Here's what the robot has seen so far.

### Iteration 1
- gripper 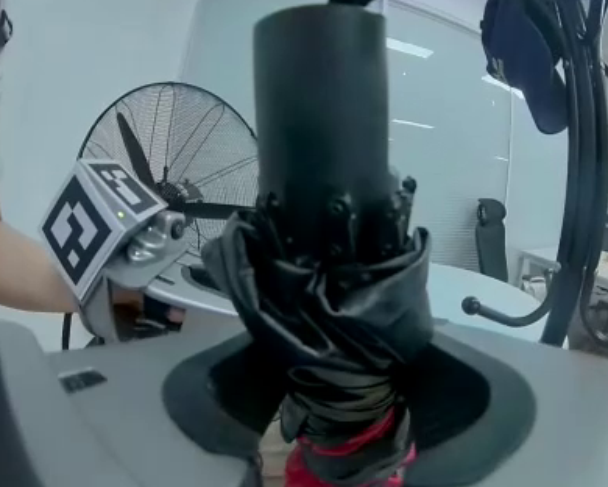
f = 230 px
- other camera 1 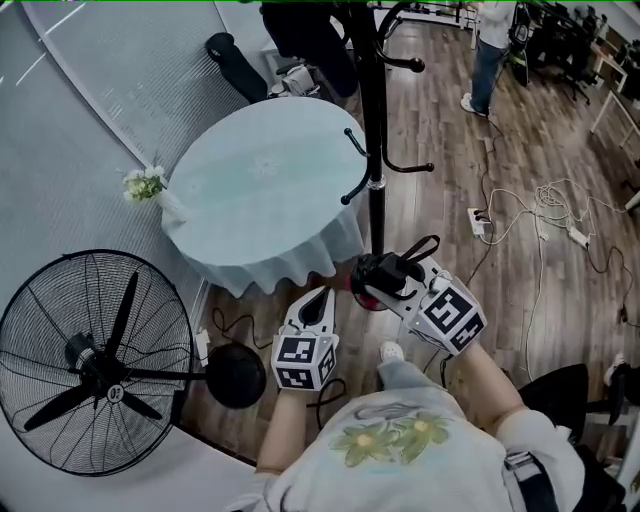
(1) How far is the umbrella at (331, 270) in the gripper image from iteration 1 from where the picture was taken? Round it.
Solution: roughly 7 cm

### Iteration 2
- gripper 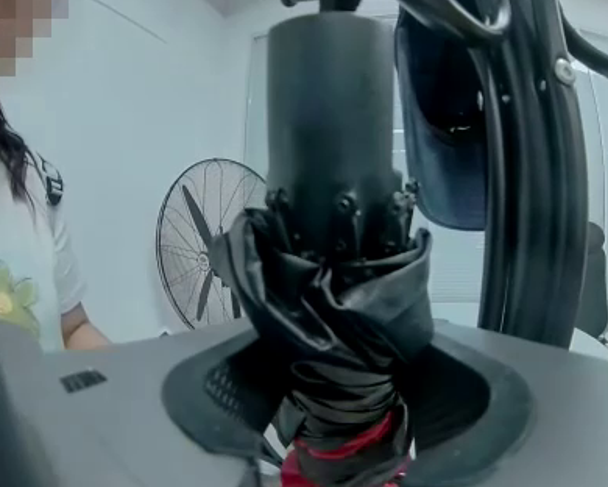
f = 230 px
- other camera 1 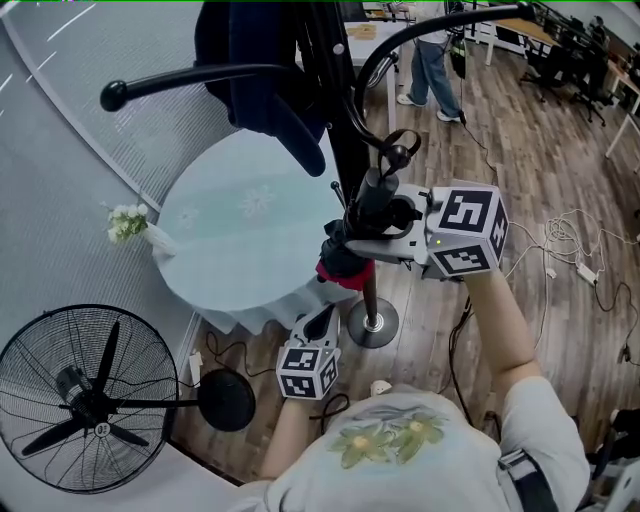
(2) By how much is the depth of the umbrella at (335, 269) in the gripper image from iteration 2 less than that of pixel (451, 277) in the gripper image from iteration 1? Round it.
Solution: 98 cm
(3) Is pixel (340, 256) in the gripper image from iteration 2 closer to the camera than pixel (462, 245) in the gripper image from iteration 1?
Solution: yep
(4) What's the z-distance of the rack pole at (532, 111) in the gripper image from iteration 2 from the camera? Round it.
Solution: roughly 6 cm
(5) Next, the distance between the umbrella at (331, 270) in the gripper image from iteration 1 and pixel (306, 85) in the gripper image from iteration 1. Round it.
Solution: roughly 5 cm
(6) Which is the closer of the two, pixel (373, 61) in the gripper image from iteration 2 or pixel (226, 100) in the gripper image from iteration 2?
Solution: pixel (373, 61) in the gripper image from iteration 2
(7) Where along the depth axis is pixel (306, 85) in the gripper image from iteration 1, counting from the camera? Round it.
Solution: roughly 5 cm
